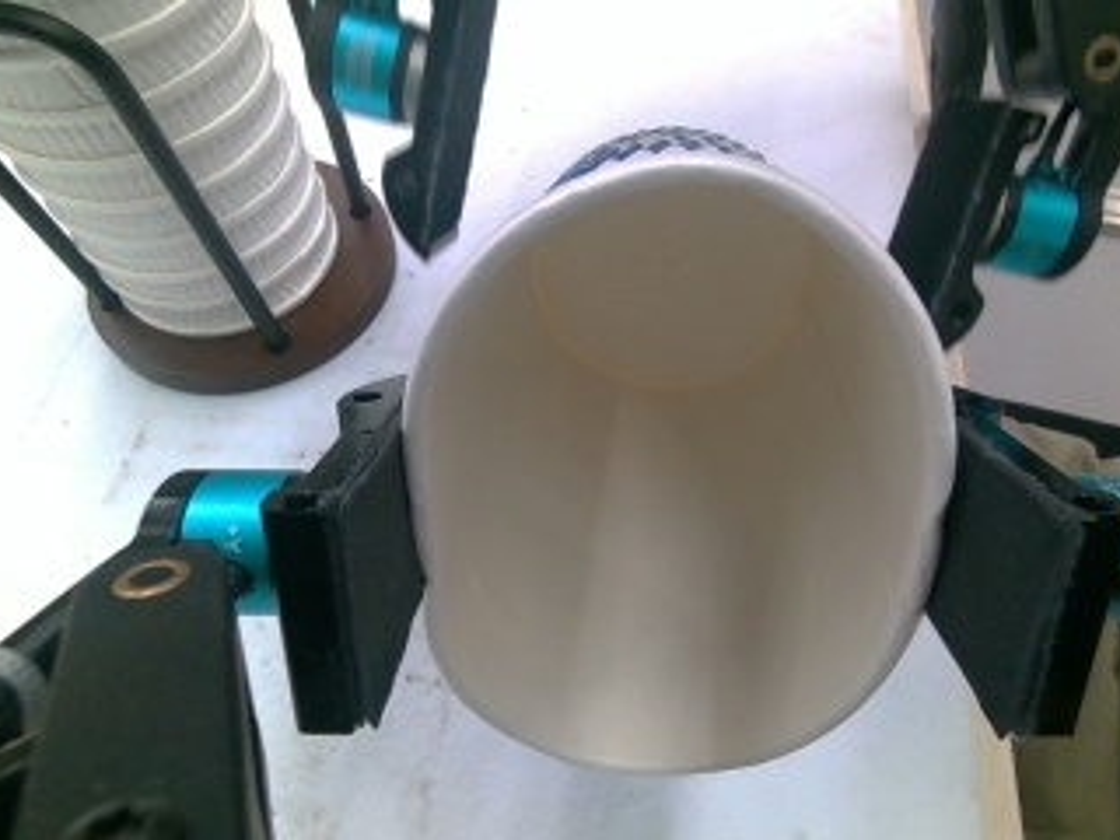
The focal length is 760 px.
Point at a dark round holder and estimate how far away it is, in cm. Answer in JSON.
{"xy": [201, 365], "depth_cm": 25.2}
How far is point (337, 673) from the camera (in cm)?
7.7
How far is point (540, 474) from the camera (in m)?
0.129
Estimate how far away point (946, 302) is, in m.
0.119
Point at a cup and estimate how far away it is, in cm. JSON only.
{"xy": [680, 397], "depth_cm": 16.3}
